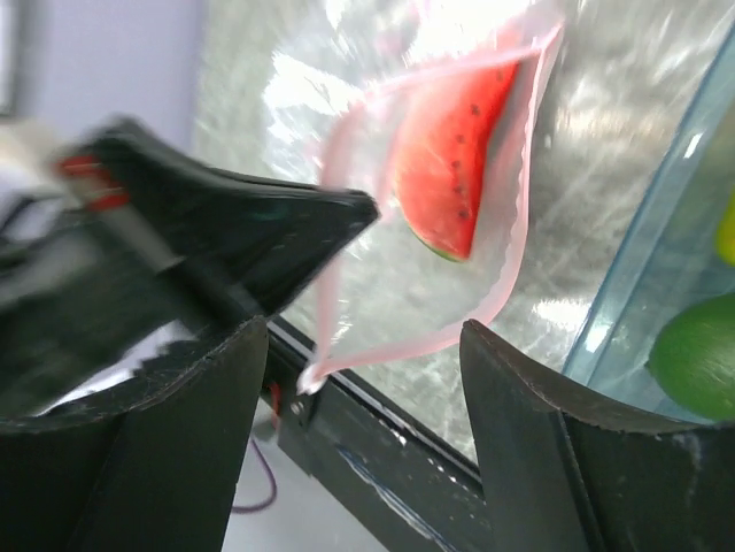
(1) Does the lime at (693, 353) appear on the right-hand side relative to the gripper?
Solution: Yes
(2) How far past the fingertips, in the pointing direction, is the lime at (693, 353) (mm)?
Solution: 27 millimeters
